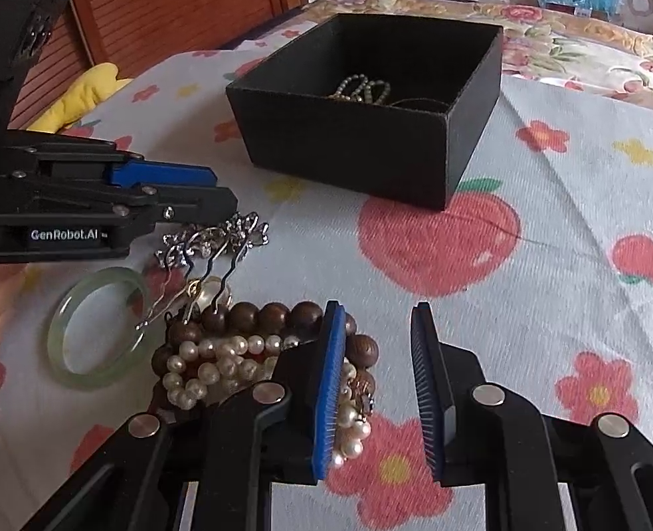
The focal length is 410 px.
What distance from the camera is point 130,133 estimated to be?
0.324 metres

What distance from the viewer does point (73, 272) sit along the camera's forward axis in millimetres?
223

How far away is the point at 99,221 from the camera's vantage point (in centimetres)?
12.7

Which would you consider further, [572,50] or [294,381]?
[572,50]

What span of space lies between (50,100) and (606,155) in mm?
1017

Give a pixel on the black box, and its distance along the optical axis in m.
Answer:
(367, 139), 0.183 m

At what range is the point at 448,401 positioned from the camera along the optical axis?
0.256ft

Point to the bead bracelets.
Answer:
[248, 345]

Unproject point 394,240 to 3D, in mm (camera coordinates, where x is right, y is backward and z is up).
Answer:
(32, -192, 12)

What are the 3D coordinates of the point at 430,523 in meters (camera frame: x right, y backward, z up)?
(0.031, -0.113, -0.087)

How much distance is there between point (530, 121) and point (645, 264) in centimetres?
12.8

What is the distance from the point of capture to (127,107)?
36.7 cm

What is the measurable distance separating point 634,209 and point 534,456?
0.587ft

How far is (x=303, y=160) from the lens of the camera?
0.220 m

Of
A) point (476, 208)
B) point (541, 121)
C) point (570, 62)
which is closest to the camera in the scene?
point (476, 208)

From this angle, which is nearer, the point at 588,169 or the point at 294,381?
the point at 294,381

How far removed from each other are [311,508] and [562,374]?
0.341ft

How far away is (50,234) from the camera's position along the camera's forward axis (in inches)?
4.65

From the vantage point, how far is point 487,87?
0.206 meters
